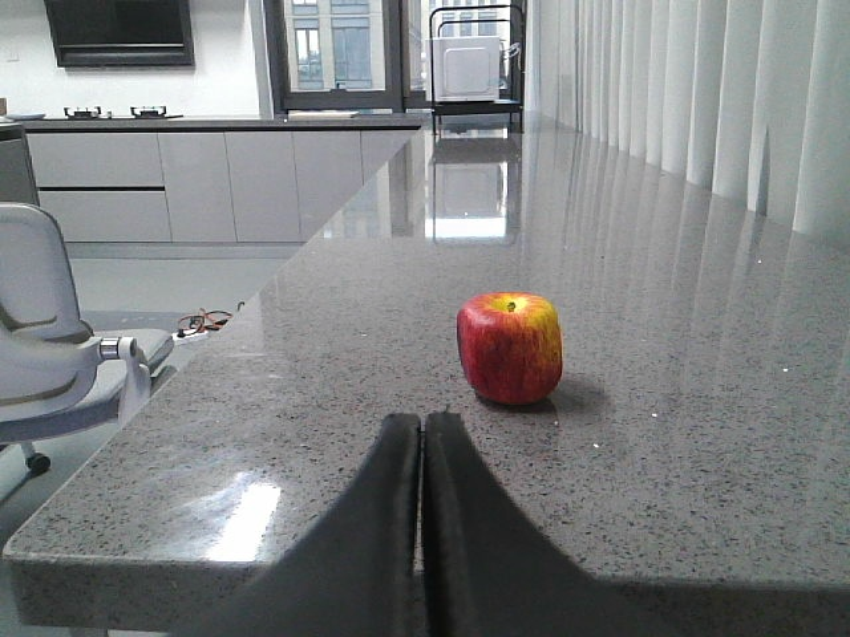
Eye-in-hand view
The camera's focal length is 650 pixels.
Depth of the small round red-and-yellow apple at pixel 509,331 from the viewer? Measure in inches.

16.0

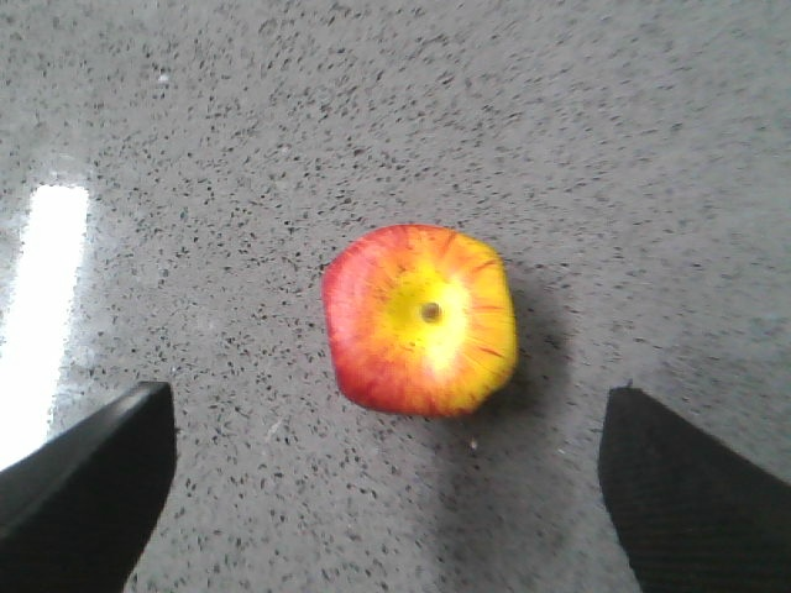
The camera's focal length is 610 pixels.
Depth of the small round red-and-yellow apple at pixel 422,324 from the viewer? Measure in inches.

7.7

